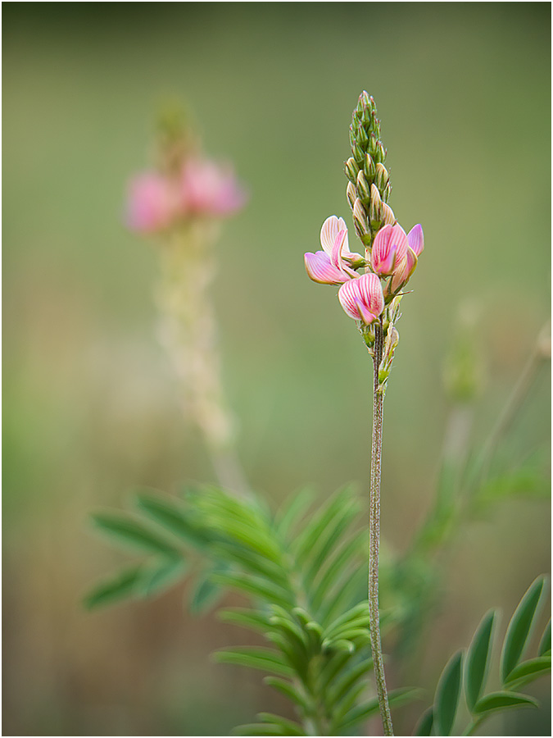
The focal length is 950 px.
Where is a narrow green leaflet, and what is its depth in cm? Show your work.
Pixel: (520, 628)
Edge pixels: (501, 681), (539, 576)
Span in the image = √((539 - 501)² + (681 - 576)²) = 112 px
Real span ≈ 2.2 cm
Distance = focal length × real span / span in the image = 950 × 2.2 / 112 = 18.7 cm
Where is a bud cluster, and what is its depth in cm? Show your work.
Pixel: (378, 239)
Edge pixels: (363, 94), (383, 392)
Span in the image = √((383 - 363)² + (392 - 94)²) = 299 px
Real span ≈ 5.0 cm
Distance = focal length × real span / span in the image = 950 × 5.0 / 299 = 15.9 cm
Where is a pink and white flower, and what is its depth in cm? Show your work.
Pixel: (332, 255)
Edge pixels: (328, 284), (337, 217)
Span in the image = √((337 - 328)² + (284 - 217)²) = 68 px
Real span ≈ 1.2 cm
Distance = focal length × real span / span in the image = 950 × 1.2 / 68 = 16.8 cm
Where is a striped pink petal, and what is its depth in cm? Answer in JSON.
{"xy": [388, 248], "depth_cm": 15.7}
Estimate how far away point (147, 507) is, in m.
0.247
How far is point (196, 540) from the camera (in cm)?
24.6
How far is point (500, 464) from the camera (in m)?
0.277
